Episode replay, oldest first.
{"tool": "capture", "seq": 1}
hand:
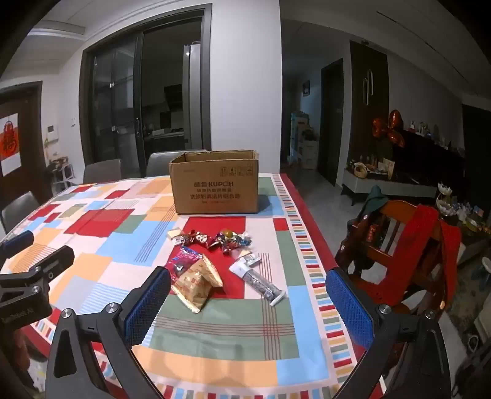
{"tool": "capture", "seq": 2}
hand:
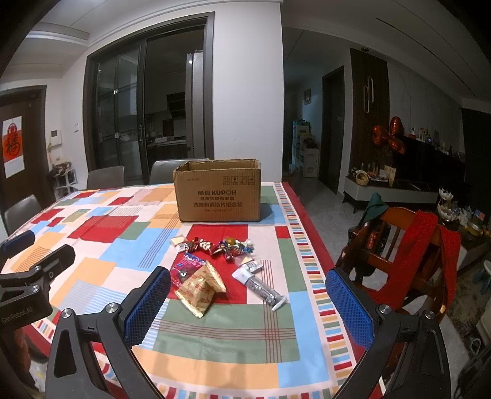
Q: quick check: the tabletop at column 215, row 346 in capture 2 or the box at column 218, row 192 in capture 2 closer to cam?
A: The tabletop
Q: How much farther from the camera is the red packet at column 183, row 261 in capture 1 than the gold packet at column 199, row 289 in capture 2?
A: 5.1 centimetres
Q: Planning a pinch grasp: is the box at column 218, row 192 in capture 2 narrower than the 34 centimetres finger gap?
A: Yes
